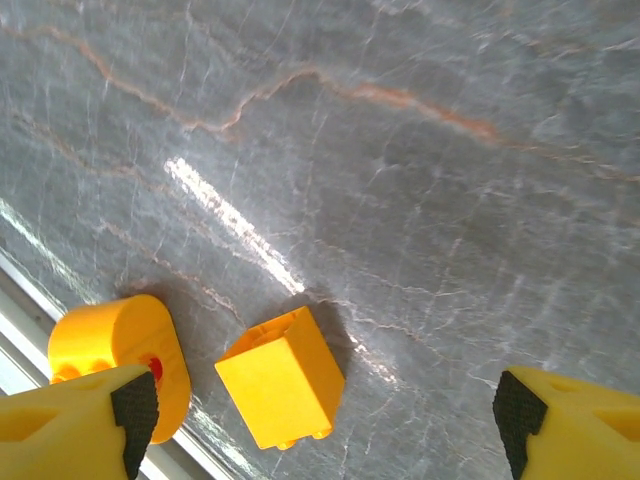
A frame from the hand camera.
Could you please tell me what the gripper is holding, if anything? Nothing; it's empty.
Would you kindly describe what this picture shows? Two yellow-orange toy blocks lie on a grey, veined stone-like surface, with a yellow gripper's open fingers at the lower edges of the view.
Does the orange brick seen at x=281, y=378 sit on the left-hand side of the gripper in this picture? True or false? True.
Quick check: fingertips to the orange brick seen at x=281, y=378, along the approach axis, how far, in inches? Roughly 1.4 inches.
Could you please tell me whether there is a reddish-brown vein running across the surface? Yes, there is.
